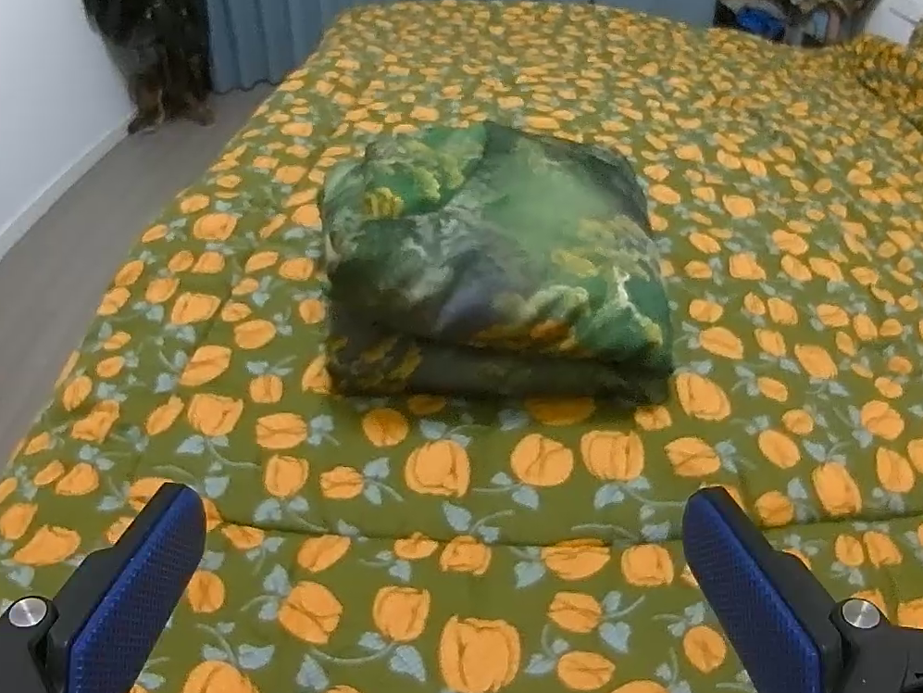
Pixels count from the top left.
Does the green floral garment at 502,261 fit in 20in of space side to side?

yes

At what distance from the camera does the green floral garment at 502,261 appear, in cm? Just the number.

35

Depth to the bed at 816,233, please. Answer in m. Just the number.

0.58

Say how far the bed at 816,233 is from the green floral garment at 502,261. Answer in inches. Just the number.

19

